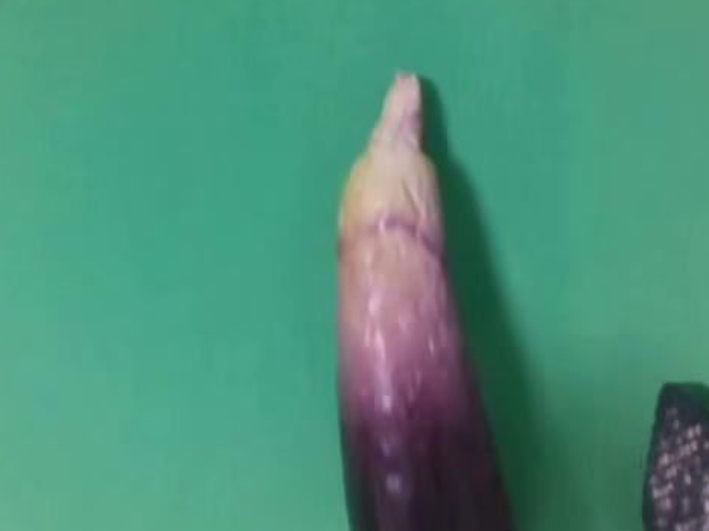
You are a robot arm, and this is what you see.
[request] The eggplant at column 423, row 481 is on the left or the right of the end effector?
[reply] right
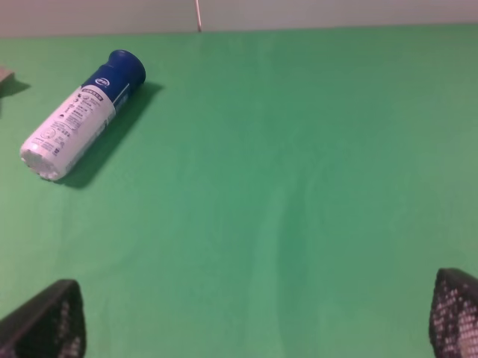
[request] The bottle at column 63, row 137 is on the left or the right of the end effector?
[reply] left
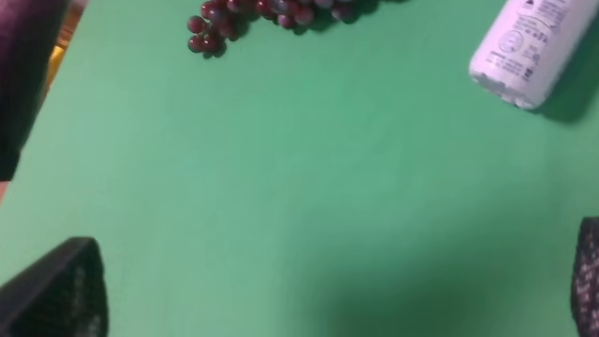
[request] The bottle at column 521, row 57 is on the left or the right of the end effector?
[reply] right
